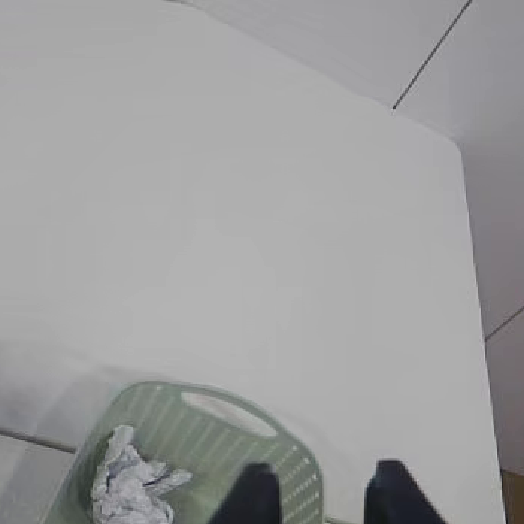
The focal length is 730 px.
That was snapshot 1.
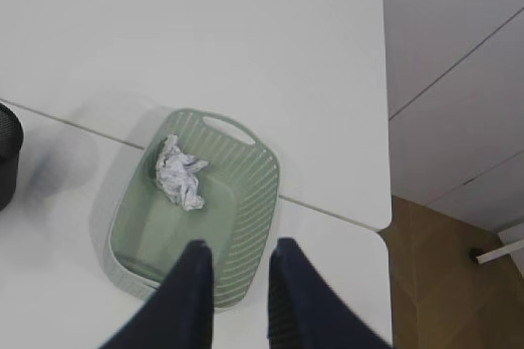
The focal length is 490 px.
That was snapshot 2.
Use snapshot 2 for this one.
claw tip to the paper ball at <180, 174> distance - 44.2 centimeters
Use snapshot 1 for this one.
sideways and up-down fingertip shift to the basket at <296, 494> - 1.1 centimeters to the left; 22.9 centimeters down
